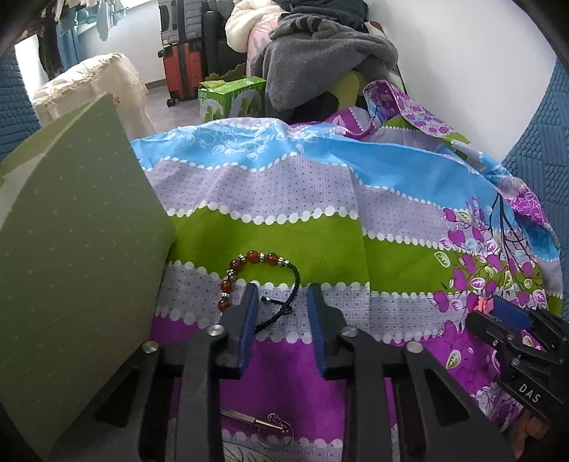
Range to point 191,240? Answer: 13.7 cm
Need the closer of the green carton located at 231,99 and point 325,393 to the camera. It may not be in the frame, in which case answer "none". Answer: point 325,393
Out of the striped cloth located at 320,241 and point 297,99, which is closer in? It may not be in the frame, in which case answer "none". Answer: the striped cloth located at 320,241
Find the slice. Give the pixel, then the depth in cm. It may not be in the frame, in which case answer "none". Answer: none
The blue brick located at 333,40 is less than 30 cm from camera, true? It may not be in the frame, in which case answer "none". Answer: none
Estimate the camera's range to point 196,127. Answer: 20.7 cm
